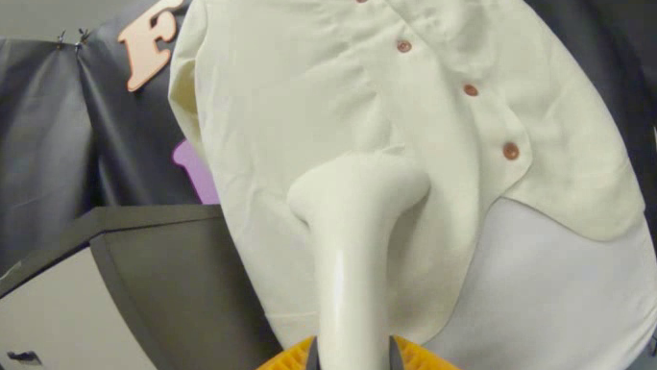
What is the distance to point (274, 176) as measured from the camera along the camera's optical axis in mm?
264

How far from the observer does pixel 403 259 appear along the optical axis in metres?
0.227

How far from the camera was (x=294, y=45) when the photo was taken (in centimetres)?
29.6

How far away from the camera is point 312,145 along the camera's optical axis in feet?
0.876

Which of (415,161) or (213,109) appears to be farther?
(213,109)

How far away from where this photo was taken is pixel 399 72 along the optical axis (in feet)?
0.887

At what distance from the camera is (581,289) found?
195mm

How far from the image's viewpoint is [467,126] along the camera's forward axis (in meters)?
0.250

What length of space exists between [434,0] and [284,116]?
233mm

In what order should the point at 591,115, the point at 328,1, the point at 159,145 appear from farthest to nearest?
the point at 159,145 → the point at 328,1 → the point at 591,115

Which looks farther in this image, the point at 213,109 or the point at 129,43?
the point at 129,43

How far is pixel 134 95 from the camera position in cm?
71.6

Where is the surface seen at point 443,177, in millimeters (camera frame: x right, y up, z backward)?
(92, 8, -241)

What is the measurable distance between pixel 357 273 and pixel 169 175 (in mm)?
703

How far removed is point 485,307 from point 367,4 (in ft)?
1.187

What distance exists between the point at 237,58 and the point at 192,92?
0.066 metres

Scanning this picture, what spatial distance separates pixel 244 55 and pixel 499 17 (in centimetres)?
28.7

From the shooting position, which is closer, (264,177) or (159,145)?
(264,177)

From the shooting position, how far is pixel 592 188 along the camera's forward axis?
215 mm

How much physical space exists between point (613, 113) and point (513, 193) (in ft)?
2.019

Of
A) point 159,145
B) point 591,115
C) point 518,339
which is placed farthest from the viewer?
point 159,145

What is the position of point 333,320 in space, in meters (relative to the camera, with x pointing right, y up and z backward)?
(0.001, -0.067, -0.125)

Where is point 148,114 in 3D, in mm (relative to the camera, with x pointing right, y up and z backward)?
(-473, 217, -710)
